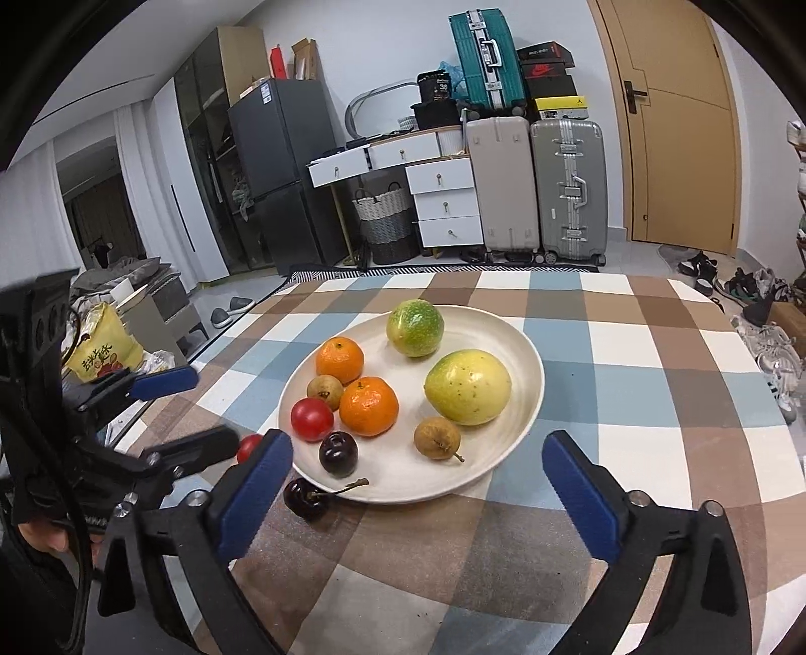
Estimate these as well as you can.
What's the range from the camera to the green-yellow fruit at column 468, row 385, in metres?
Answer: ~0.202 m
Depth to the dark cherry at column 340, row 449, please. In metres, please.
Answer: ~0.203 m
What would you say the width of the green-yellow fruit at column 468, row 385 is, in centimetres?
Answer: ~5.6 cm
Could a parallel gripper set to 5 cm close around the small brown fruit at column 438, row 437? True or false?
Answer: true
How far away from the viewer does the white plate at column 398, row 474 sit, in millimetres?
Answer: ~209 mm
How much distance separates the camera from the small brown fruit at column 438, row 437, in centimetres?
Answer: ~20.0 cm
